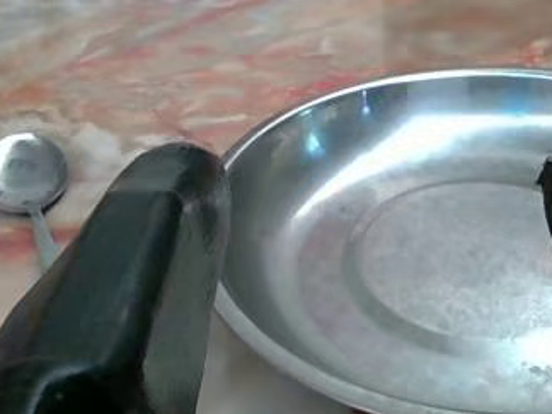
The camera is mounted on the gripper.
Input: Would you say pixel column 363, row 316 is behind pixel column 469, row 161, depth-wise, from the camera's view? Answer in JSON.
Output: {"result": false}
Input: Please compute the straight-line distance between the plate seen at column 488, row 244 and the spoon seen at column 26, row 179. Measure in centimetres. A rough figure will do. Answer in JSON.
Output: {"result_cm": 21}
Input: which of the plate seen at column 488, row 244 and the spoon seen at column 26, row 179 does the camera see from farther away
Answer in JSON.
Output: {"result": "spoon"}
